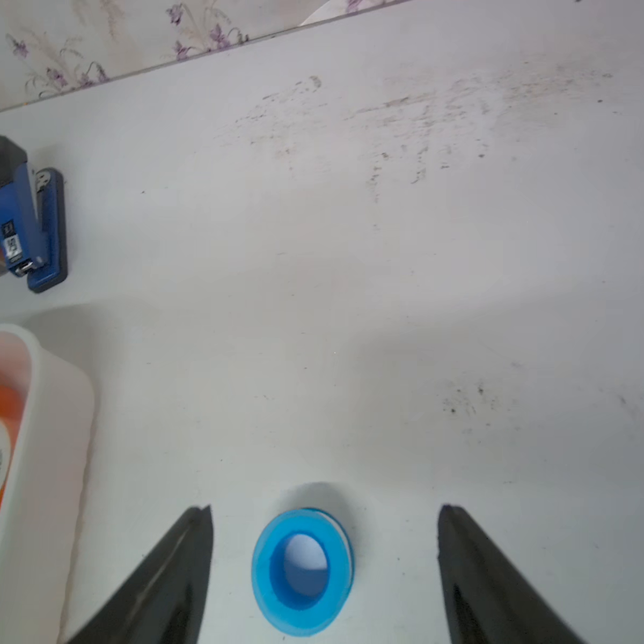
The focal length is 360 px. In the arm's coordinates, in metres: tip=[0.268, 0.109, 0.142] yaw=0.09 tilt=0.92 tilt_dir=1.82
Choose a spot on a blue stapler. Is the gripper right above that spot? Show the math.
Blue stapler: pixel (27, 222)
Where the gripper would land: (364, 512)
Error right in the picture ≈ -0.295 m
Error up in the picture ≈ 0.219 m
Picture right, in the arm's axes = (cos(yaw), sin(yaw)) = (cos(0.09), sin(0.09)) = (0.996, 0.090)
Picture up, in the arm's axes = (-sin(yaw), cos(yaw)) = (-0.090, 0.996)
Move = error right · picture right + error up · picture up = -0.295 · (0.996, 0.090) + 0.219 · (-0.090, 0.996) = (-0.314, 0.192) m
New position = tip + move = (0.268, 0.109) + (-0.314, 0.192) = (-0.046, 0.301) m
Distance to move = √((-0.314)² + 0.192²) = 0.368 m
Lined up (within 0.02 m)? 0.368 ≥ 0.02, so no
